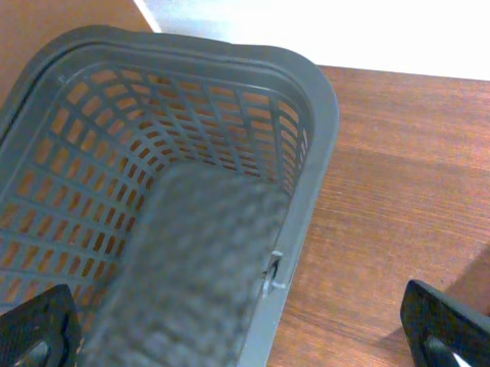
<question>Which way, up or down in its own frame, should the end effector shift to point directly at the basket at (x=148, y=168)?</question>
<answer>Down.</answer>
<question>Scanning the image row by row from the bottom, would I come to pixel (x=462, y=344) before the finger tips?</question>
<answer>Yep.</answer>
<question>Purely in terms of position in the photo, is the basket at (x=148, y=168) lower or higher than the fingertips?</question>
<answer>Higher.</answer>
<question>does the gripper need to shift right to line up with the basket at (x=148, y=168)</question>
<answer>Nope.</answer>
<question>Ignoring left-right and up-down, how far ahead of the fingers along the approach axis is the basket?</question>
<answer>Approximately 39.9cm.</answer>
